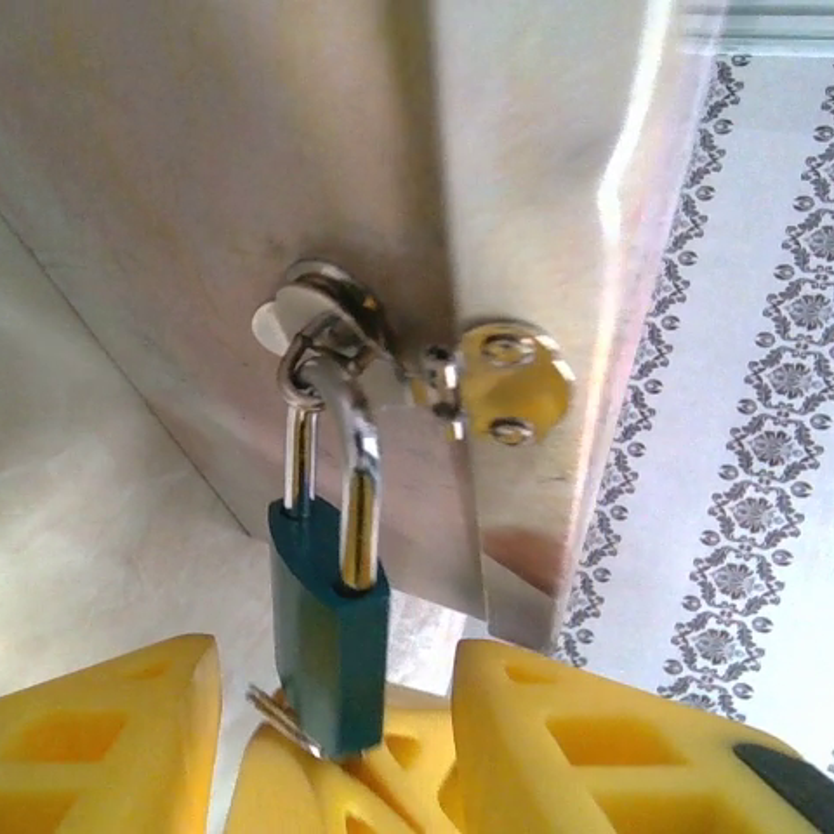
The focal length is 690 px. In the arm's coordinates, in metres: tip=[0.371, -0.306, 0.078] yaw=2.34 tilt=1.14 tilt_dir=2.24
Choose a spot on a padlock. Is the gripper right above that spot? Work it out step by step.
Padlock: pixel (329, 631)
Where the gripper would land: (10, 544)
Error right in the picture ~ -0.006 m (measured in the arm's xy plane; from this camera angle, the point appears right of the landing spot)
Error up in the picture ~ 0.014 m (measured in the arm's xy plane; from this camera angle, the point appears below the landing spot)
Picture right, in the arm's axes = (cos(yaw), sin(yaw)) = (cos(2.34), sin(2.34)) = (-0.696, 0.718)
Picture up, in the arm's axes = (-sin(yaw), cos(yaw)) = (-0.718, -0.696)
Move = error right * picture right + error up * picture up = -0.006 * (-0.696, 0.718) + 0.014 * (-0.718, -0.696) = (-0.006, -0.014) m
Target = tip + move = (0.371, -0.306) + (-0.006, -0.014) = (0.365, -0.320) m
Length of the move = sqrt((-0.006)**2 + (-0.014)**2) = 0.015 m
Lined up (within 0.02 m)? 0.015 < 0.02, so yes
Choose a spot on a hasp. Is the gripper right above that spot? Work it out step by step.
Hasp: pixel (339, 336)
Where the gripper would land: (10, 544)
Error right in the picture ~ 0.005 m
Error up in the picture ~ 0.047 m
Picture right, in the arm's axes = (cos(yaw), sin(yaw)) = (cos(2.34), sin(2.34)) = (-0.696, 0.718)
Picture up, in the arm's axes = (-sin(yaw), cos(yaw)) = (-0.718, -0.696)
Move = error right * picture right + error up * picture up = 0.005 * (-0.696, 0.718) + 0.047 * (-0.718, -0.696) = (-0.037, -0.029) m
Target = tip + move = (0.371, -0.306) + (-0.037, -0.029) = (0.334, -0.335) m
Length of the move = sqrt((-0.037)**2 + (-0.029)**2) = 0.047 m
Lined up (within 0.02 m)? 0.047 >= 0.02, so no
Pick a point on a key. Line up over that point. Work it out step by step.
Key: pixel (277, 716)
Where the gripper would land: (10, 544)
Error right in the picture ~ -0.003 m
Error up in the picture ~ -0.011 m
Picture right, in the arm's axes = (cos(yaw), sin(yaw)) = (cos(2.34), sin(2.34)) = (-0.696, 0.718)
Picture up, in the arm's axes = (-sin(yaw), cos(yaw)) = (-0.718, -0.696)
Move = error right * picture right + error up * picture up = -0.003 * (-0.696, 0.718) + (-0.011) * (-0.718, -0.696) = (0.010, 0.006) m
Target = tip + move = (0.371, -0.306) + (0.010, 0.006) = (0.381, -0.300) m
Length of the move = sqrt(0.010**2 + 0.006**2) = 0.012 m
Lined up before the move (within 0.02 m)? 0.012 < 0.02, so yes
